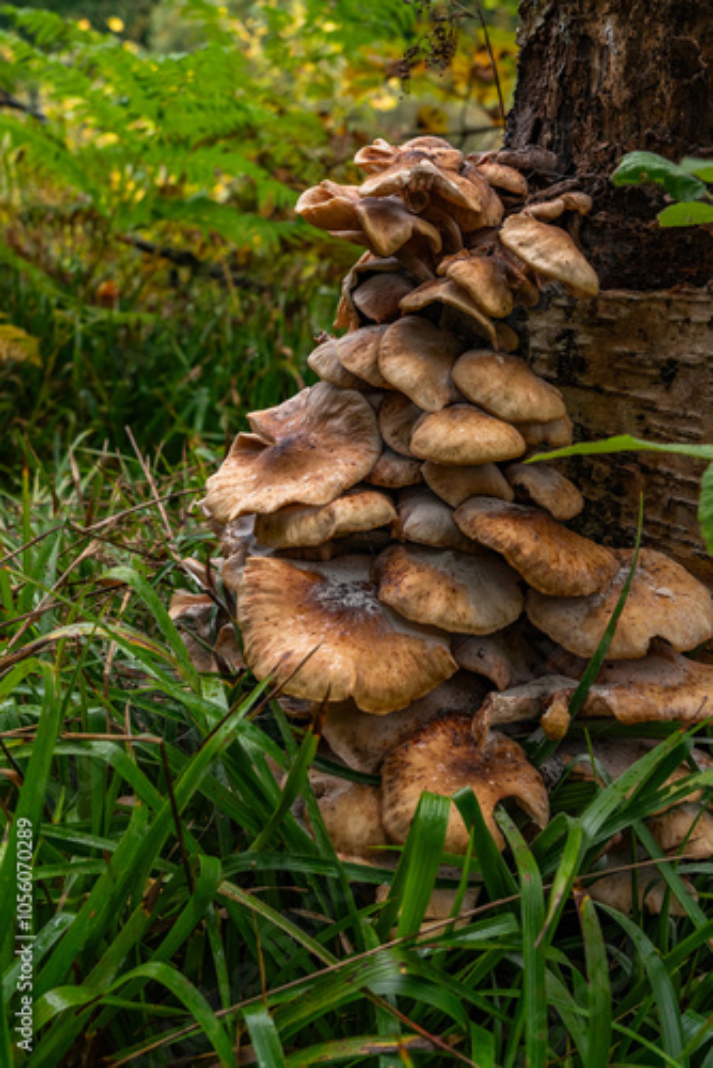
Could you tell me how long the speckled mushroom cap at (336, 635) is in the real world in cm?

Roughly 9.5 cm at its longest.

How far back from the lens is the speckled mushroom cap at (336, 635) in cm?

It's 47.7 cm away.

